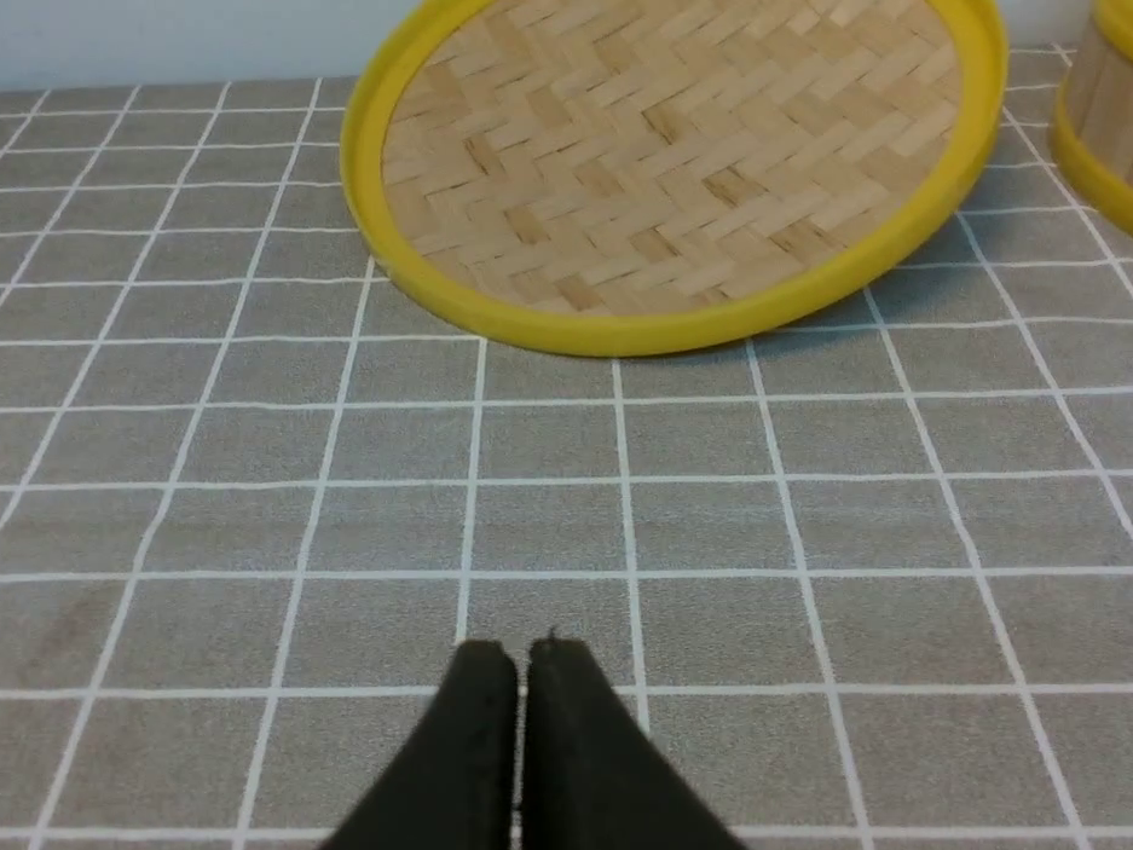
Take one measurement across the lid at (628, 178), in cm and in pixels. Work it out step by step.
True span ≈ 23.6 cm
Edge pixels: (342, 178), (976, 178)
Apparent span = 976 − 342 = 634 px
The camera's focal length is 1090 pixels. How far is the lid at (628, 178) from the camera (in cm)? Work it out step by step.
Distance = focal length × true span / apparent span = 1090 × 23.6 / 634 = 40.6 cm
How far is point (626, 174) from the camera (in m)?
0.43
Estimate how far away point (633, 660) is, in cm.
28.3
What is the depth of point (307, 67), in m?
0.58
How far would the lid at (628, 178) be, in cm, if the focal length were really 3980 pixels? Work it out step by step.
Distance = focal length × true span / apparent span = 3980 × 23.6 / 634 = 148.2 cm
